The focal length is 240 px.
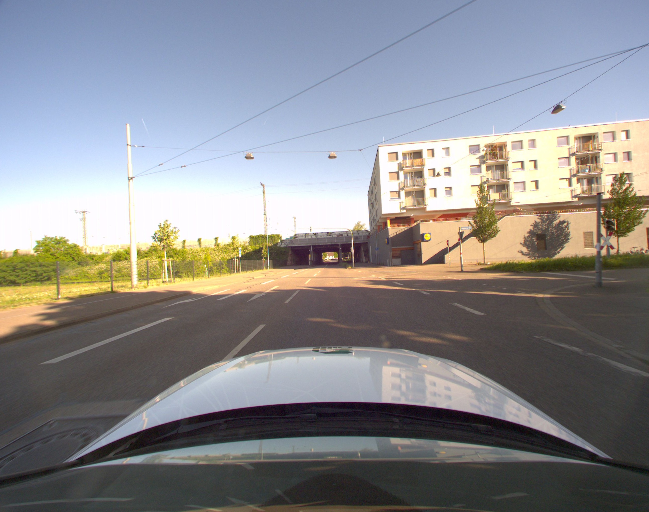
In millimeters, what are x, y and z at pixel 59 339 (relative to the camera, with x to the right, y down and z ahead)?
(-6651, 2064, 5983)

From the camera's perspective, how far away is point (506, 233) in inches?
1185

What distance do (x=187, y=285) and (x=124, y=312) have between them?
9.36 meters

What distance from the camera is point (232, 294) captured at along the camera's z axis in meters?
12.2

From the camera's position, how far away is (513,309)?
6549 millimetres

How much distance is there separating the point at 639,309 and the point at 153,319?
41.9ft

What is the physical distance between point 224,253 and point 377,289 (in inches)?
2361

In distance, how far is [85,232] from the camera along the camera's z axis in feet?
242

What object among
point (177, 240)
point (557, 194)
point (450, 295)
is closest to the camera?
point (450, 295)

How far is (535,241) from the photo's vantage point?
98.4 ft

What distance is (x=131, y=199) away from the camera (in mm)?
15016

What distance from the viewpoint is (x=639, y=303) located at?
629 centimetres

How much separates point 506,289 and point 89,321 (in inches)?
585

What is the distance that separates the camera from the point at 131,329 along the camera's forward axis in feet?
20.7

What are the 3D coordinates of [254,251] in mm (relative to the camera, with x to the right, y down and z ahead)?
(-19274, -691, 62705)

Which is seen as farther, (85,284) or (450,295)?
(85,284)

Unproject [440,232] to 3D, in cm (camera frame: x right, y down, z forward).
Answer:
(1465, -293, 3205)

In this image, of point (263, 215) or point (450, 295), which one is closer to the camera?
point (450, 295)

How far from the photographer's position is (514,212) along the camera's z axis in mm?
37108

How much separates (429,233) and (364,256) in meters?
32.1

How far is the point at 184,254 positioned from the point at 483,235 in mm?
66847

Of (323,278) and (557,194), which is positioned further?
(557,194)

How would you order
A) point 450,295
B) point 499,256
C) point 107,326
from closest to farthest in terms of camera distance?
point 107,326
point 450,295
point 499,256
